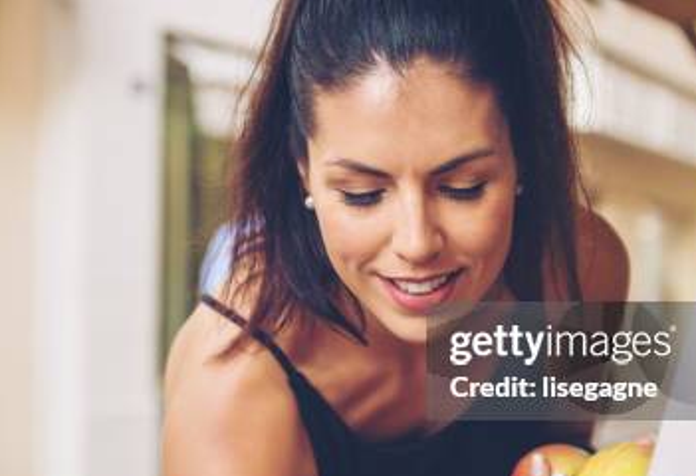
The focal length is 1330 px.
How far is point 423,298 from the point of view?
124cm

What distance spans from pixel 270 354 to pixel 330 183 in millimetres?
169

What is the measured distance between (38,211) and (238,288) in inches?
34.3

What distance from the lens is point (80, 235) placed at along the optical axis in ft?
6.76

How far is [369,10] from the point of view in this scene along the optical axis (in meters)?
1.21

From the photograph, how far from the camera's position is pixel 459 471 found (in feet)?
4.38

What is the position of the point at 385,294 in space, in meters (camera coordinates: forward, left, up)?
(1.24, -0.04, -0.05)

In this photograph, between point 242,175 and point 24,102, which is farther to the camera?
point 24,102

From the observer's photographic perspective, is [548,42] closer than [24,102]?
Yes

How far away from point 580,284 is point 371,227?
0.24m

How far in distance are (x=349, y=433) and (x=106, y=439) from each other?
52 centimetres

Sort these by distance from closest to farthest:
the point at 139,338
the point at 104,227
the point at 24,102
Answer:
the point at 139,338 < the point at 104,227 < the point at 24,102

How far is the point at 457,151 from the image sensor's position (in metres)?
1.20

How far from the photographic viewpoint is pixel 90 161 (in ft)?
6.71

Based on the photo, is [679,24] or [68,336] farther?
[68,336]

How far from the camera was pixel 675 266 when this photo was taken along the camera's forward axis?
1.34m

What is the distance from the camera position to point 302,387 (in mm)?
1249

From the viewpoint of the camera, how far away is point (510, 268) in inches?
50.3

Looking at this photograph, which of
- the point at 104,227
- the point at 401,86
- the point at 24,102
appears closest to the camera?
the point at 401,86

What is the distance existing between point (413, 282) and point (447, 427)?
0.58 feet

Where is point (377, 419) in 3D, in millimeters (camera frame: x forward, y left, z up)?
(1300, -29, -177)

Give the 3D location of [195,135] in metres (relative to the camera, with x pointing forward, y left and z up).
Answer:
(1.58, 0.18, 0.12)

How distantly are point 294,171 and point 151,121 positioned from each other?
2.01ft
